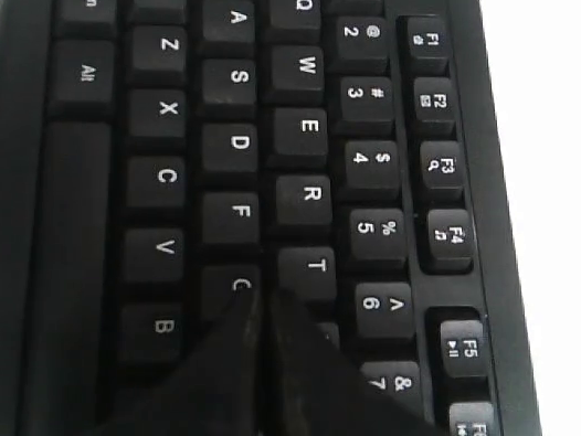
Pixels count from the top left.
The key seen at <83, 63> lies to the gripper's left.
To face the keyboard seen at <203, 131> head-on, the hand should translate 1.5 cm left and 4.1 cm up.
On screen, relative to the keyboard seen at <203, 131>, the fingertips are lower.
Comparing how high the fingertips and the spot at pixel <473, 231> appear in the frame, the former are lower.
